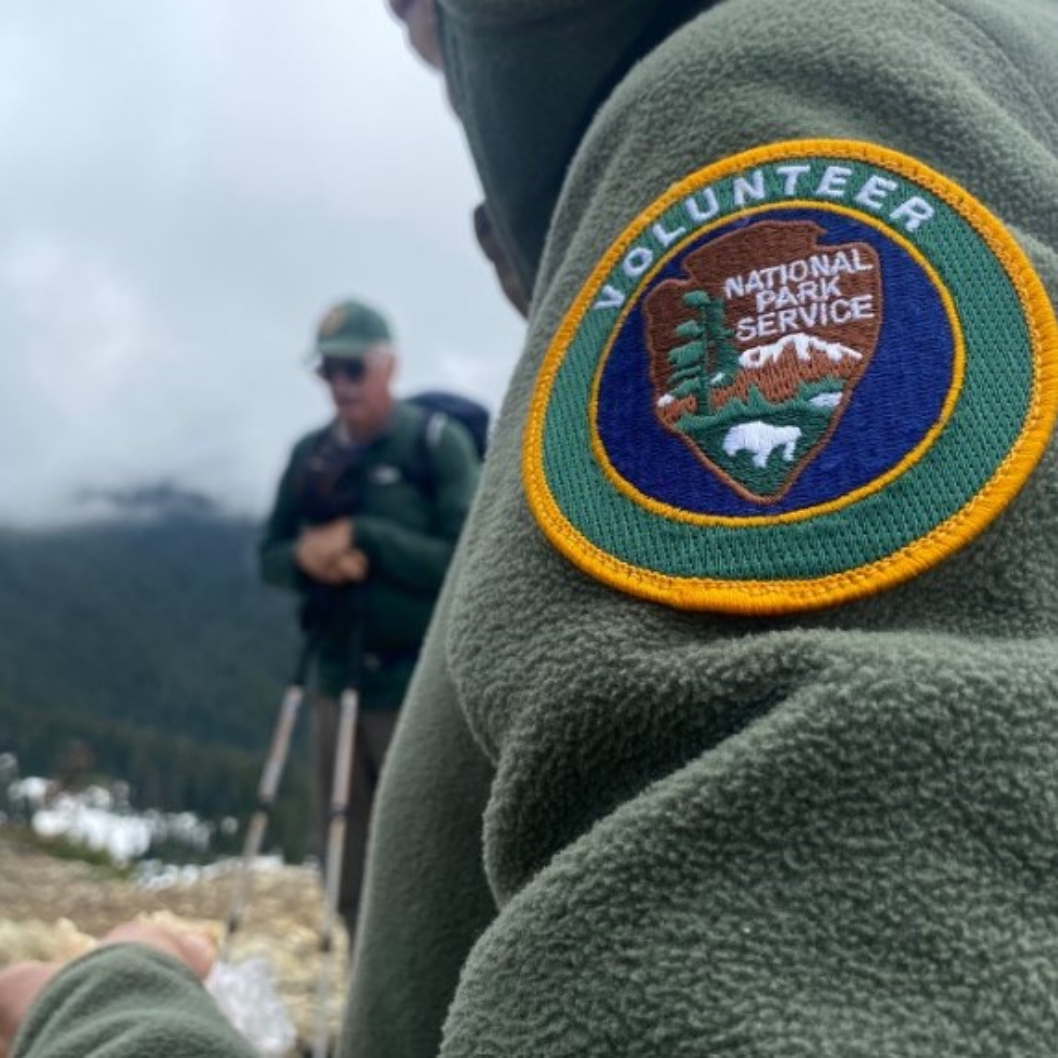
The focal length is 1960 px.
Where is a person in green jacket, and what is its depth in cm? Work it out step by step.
Location: (365, 552)
Endpoints: (348, 929), (376, 313)
Size in the image = √((376 − 348)² + (929 − 313)²) = 617 px
Real size ≈ 156.2 cm
Distance = focal length × real size / size in the image = 1960 × 156.2 / 617 = 496.2 cm
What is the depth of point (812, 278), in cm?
167.8
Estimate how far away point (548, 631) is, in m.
1.671
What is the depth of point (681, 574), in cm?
165.1
